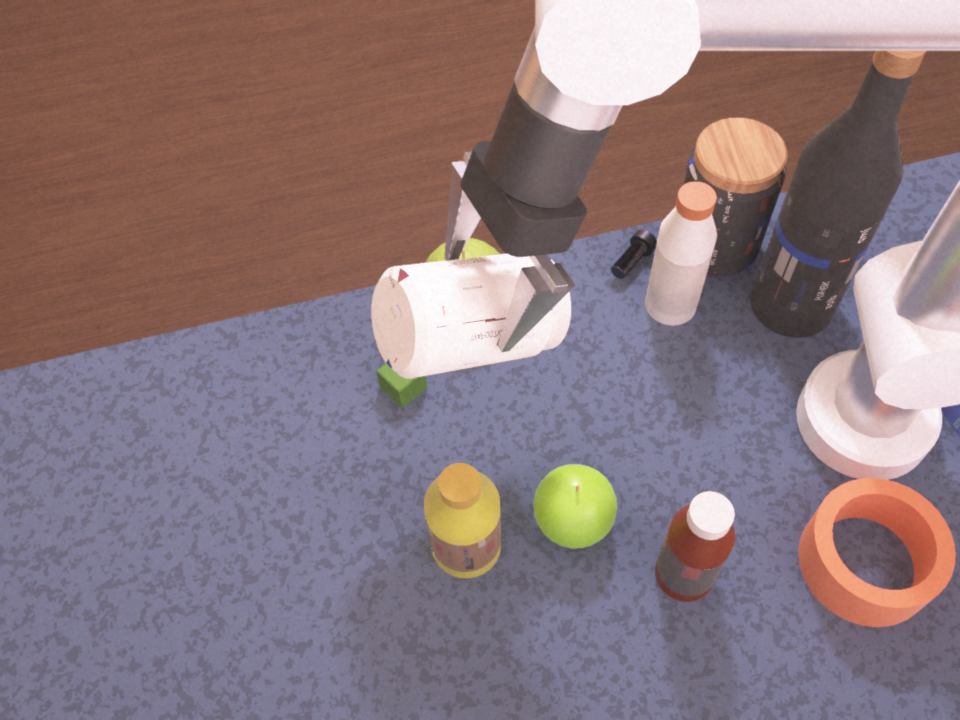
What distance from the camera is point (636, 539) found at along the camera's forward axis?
30.86 inches

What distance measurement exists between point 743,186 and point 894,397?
0.217 metres

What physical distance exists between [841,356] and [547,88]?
421 millimetres

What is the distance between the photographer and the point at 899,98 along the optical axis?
66.6cm

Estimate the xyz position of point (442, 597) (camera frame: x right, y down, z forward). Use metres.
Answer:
(-0.029, 0.186, 0.763)

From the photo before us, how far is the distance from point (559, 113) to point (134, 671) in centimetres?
52.2

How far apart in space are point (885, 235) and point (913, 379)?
0.993ft

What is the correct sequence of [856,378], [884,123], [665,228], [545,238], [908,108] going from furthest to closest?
[908,108] → [665,228] → [856,378] → [884,123] → [545,238]

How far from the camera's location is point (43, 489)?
2.694 feet

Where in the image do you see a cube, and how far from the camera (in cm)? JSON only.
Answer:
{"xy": [400, 385], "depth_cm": 83.0}

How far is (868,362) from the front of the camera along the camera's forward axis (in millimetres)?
732

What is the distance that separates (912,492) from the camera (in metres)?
0.747

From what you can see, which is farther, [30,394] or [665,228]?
[30,394]

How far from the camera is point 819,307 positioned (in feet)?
2.750

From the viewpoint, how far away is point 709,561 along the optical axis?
681mm

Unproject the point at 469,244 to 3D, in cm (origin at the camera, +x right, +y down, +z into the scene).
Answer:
(-0.9, -10.1, 85.5)

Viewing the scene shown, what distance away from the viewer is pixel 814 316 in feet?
2.790

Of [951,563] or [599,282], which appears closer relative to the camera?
[951,563]
